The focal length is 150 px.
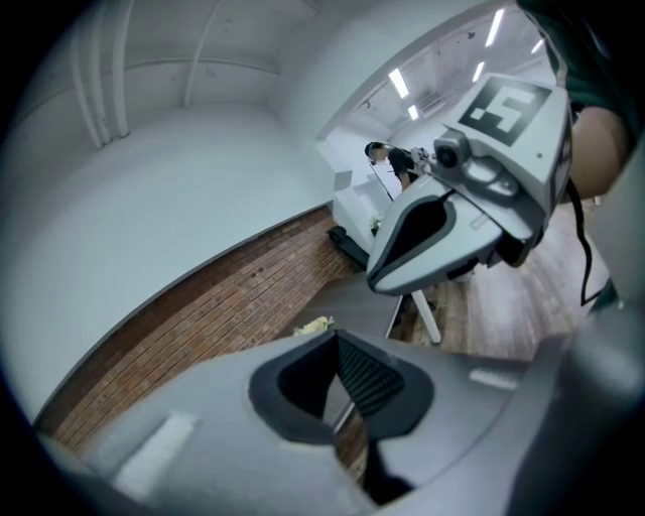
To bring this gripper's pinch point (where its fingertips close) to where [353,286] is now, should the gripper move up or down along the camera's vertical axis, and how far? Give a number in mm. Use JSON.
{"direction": "down", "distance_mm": 145}

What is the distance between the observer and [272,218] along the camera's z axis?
1.11 meters

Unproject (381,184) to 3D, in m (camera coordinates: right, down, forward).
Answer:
(0.962, -1.303, 2.561)

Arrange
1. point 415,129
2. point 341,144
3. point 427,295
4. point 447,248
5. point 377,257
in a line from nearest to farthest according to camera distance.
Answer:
point 447,248 → point 377,257 → point 427,295 → point 341,144 → point 415,129

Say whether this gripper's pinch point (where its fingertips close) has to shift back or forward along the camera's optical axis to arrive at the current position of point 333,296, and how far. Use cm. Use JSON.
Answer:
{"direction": "forward", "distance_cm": 92.3}

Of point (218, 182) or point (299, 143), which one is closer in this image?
point (218, 182)

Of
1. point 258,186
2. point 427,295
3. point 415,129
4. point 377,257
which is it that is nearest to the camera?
point 377,257

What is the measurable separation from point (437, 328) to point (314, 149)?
208.1cm

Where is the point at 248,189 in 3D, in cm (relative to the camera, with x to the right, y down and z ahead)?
(-62.3, -51.6, 105.4)

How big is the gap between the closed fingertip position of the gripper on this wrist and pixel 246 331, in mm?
1034

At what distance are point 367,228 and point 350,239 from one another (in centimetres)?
27.1

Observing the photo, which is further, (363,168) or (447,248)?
(363,168)

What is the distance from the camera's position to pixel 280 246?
123.1 cm

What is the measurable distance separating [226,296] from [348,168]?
175.6 cm

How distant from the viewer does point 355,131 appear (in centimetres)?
302.6

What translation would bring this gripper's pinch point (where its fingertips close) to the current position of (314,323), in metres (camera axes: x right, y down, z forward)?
(-0.074, 0.271, 0.593)

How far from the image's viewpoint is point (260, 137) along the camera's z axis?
1.28 m

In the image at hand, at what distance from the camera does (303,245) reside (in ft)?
4.51

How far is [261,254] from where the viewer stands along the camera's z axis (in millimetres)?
1108

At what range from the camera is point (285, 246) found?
4.131 ft

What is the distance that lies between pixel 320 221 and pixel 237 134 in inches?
48.85

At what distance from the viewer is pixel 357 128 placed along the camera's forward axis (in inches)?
124.69

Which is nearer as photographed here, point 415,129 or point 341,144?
point 341,144

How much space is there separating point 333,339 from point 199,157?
4.928 feet

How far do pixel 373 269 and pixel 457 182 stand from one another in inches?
3.84

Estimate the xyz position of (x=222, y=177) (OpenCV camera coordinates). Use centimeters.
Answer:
(-80.0, -59.0, 94.0)

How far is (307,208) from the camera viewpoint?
4.504 feet
